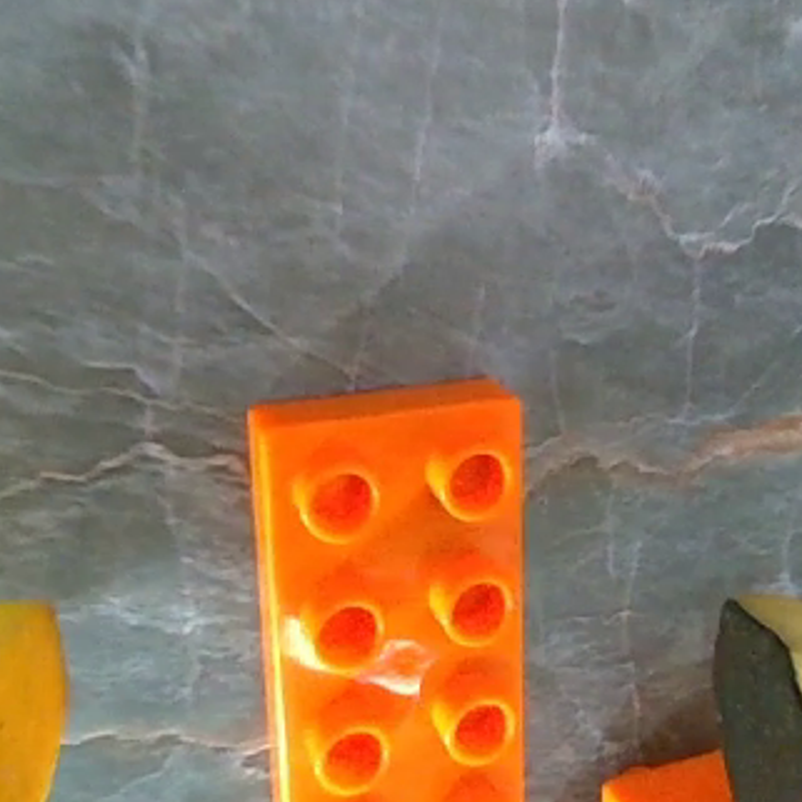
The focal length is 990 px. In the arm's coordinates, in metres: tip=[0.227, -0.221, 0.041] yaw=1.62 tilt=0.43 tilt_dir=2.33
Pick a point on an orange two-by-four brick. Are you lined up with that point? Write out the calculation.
Orange two-by-four brick: at (388, 623)
Where the gripper would land: (328, 570)
Offset right in the picture ≈ 0.008 m
Offset up in the picture ≈ -0.008 m
Picture right, in the arm's axes = (cos(yaw), sin(yaw)) = (cos(1.62), sin(1.62)) = (-0.049, 0.999)
Picture up, in the arm's axes = (-sin(yaw), cos(yaw)) = (-0.999, -0.049)
Move = offset right × picture right + offset up × picture up = 0.008 × (-0.049, 0.999) + (-0.008) × (-0.999, -0.049) = (0.008, 0.008) m
Target = tip + move = (0.227, -0.221) + (0.008, 0.008) = (0.235, -0.213) m
Length of the move = √(0.008² + 0.008²) = 0.011 m
Lined up (within 0.02 m)? 0.011 < 0.02, so yes
